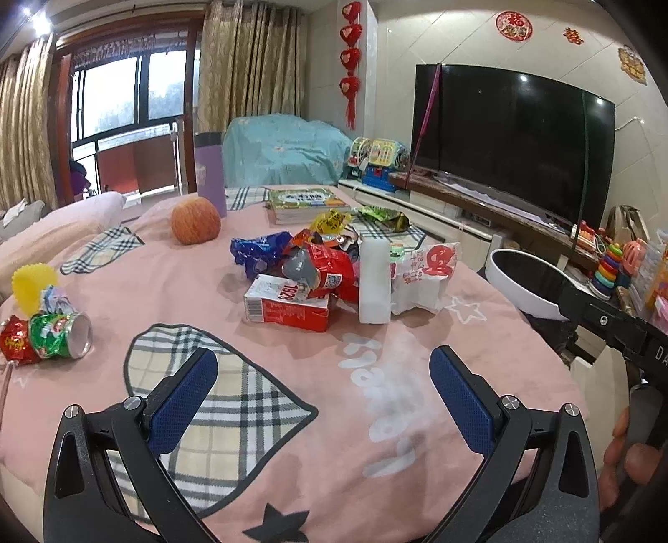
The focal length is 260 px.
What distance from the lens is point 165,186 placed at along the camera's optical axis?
10.219ft

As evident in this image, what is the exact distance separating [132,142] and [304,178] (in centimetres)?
290.6

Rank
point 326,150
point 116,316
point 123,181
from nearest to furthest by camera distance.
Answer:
point 116,316 < point 326,150 < point 123,181

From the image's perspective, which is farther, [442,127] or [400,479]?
[442,127]

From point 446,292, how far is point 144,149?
13.111 feet

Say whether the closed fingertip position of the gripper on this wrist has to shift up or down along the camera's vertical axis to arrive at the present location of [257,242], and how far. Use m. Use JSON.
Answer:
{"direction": "up", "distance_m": 0.076}

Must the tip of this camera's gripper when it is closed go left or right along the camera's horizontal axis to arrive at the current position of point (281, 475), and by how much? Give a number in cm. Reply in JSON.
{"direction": "left", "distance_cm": 2.6}

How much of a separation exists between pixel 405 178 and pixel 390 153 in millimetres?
295

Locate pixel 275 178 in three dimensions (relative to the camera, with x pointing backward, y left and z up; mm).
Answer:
(-1626, 310, 642)

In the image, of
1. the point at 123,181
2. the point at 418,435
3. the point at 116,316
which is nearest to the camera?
the point at 418,435

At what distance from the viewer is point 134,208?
276.5cm

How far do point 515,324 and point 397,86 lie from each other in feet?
6.422

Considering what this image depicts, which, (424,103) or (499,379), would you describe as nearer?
(499,379)

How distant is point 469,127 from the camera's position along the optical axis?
1.079 meters

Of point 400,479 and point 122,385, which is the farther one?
point 122,385

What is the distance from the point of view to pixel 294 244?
0.298 m

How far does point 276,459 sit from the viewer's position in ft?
0.461

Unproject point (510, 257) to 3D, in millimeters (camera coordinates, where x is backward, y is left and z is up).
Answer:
(-400, -364, 34)

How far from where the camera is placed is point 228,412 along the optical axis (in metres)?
0.168

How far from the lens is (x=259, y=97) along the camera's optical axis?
2.073 metres

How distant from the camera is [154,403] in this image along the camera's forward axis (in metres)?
0.062

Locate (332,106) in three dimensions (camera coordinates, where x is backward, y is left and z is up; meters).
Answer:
(-2.037, -0.097, 1.567)

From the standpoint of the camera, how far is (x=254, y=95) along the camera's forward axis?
2.025m

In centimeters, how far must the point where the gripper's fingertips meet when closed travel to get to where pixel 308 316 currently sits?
12.1

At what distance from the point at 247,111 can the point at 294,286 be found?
2522mm

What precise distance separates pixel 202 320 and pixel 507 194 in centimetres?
143.2

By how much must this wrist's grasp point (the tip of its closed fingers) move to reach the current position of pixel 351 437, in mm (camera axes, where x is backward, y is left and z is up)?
(-26, -21, -82)
